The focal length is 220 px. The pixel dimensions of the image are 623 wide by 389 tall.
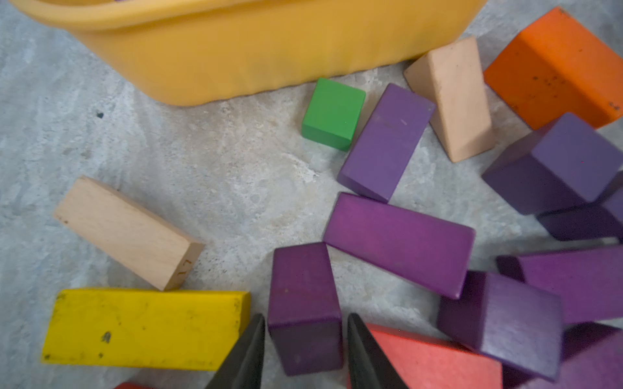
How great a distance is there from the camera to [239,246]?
12.1 centimetres

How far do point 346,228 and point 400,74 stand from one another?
103 millimetres

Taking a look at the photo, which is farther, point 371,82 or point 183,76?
point 371,82

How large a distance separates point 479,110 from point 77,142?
0.804ft

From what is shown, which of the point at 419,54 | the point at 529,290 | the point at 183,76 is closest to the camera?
the point at 529,290

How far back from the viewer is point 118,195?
0.118 m

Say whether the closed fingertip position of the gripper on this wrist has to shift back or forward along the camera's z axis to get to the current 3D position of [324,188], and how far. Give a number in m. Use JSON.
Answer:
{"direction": "forward", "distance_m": 0.032}

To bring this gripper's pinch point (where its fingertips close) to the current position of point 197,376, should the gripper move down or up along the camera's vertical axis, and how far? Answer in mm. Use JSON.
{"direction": "down", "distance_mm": 32}

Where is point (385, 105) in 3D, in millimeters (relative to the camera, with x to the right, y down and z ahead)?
(43, -47, 120)

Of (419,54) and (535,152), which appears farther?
(419,54)

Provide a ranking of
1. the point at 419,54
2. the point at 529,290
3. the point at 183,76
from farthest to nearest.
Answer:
the point at 419,54, the point at 183,76, the point at 529,290

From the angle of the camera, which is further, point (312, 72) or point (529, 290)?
point (312, 72)

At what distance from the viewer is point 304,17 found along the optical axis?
9.2cm

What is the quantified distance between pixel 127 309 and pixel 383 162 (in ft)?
0.458

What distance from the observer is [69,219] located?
11.3cm

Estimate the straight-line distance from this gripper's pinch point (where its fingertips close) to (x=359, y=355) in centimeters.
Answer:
2.6

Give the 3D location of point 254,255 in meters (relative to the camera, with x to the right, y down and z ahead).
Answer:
(-0.029, 0.030, 0.119)

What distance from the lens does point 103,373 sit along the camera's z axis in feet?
0.358

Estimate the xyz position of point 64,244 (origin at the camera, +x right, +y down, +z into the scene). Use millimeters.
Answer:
(-139, 25, 124)

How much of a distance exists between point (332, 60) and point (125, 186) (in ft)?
0.458

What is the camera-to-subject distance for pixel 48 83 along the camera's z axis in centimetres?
15.1

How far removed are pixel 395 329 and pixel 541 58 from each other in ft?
0.483

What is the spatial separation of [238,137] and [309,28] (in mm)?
68

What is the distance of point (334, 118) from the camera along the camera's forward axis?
121 millimetres

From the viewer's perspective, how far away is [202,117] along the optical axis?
0.459ft

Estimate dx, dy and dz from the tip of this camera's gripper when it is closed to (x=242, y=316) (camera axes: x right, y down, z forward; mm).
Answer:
(-30, 1, 6)

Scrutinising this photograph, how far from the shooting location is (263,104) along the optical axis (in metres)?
0.140
